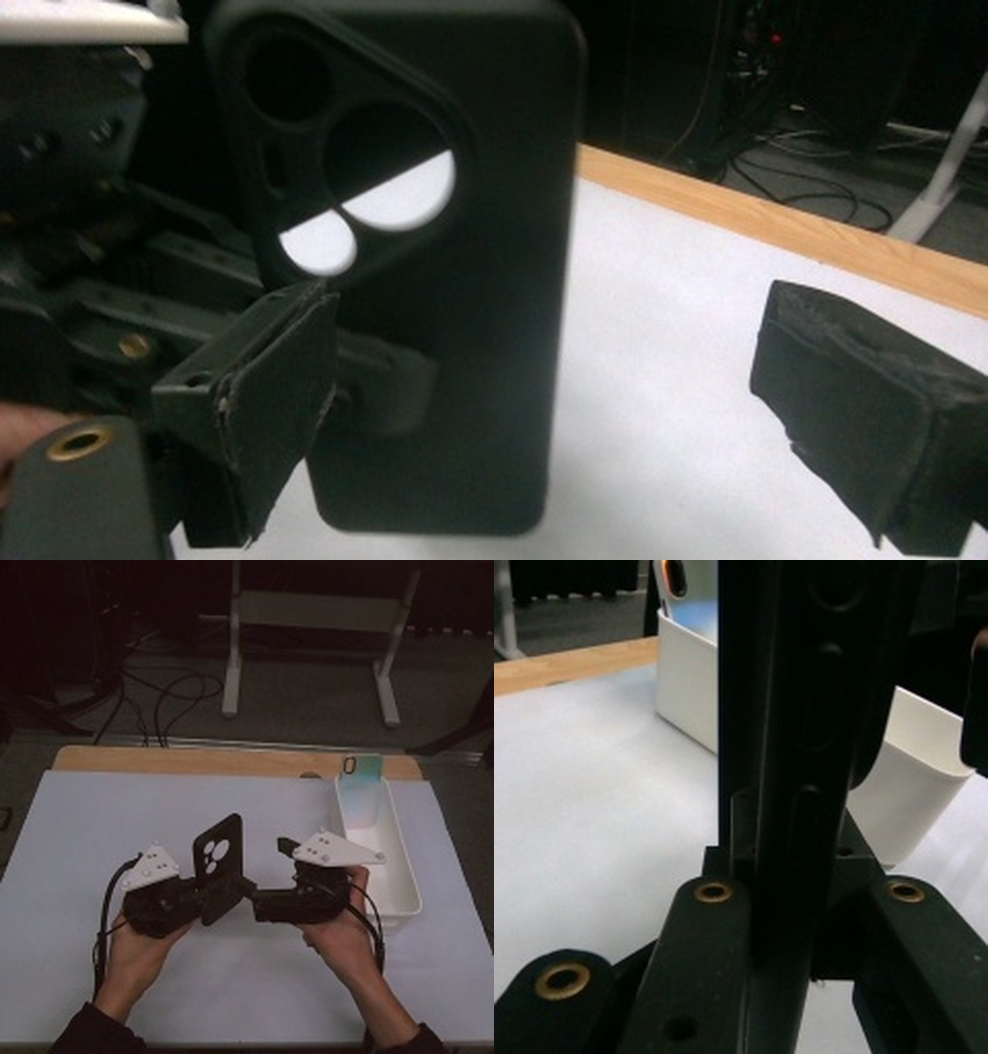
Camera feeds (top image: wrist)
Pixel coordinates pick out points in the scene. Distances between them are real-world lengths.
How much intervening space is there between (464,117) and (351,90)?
2.5cm

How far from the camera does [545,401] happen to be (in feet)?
0.47

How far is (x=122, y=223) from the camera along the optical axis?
0.14 meters

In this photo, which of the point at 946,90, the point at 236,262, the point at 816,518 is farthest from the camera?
the point at 946,90

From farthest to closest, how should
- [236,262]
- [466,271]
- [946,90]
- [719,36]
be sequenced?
[946,90] > [719,36] > [236,262] > [466,271]

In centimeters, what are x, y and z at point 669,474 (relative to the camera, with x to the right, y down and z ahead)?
(9.5, 10.4, 26.8)

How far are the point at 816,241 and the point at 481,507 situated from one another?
408 mm

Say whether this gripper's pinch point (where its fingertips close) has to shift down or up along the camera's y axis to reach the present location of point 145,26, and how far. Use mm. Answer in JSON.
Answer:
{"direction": "up", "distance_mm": 71}

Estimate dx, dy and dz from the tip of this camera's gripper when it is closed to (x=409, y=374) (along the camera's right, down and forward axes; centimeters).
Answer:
(-3.0, 1.5, 1.4)

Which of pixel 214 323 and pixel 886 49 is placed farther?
pixel 886 49

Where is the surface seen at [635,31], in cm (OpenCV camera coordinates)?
(40.0, -69.5, 140.8)

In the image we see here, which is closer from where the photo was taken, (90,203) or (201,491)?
(201,491)

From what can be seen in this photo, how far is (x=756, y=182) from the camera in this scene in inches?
64.34

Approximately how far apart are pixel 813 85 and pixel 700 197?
1.60 m

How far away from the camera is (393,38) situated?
101mm

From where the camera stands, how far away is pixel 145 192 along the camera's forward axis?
156 mm

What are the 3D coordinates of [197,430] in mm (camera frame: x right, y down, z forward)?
(-36, 18, 61)

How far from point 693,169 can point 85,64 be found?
5.678 ft

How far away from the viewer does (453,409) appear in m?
0.14

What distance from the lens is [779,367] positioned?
0.279 ft

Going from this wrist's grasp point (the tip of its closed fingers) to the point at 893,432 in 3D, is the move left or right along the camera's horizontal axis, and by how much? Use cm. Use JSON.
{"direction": "right", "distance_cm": 4.3}

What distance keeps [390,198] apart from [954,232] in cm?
158.3

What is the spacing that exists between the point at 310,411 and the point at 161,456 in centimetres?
2.4

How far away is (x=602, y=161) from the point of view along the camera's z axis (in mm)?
582

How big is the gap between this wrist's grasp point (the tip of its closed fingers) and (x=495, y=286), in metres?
0.02

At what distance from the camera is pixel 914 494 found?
6.3cm

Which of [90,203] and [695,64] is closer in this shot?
[90,203]
